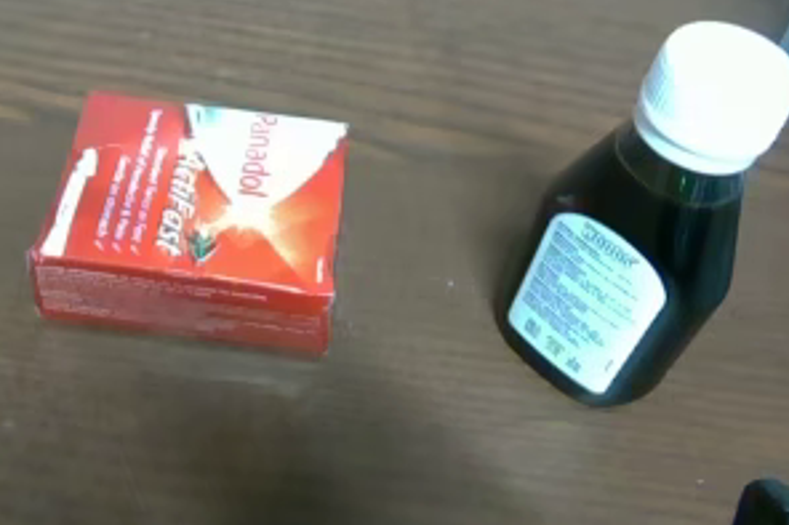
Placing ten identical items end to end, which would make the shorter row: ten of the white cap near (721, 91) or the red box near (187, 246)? the white cap
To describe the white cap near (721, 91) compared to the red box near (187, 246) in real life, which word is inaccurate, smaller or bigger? bigger
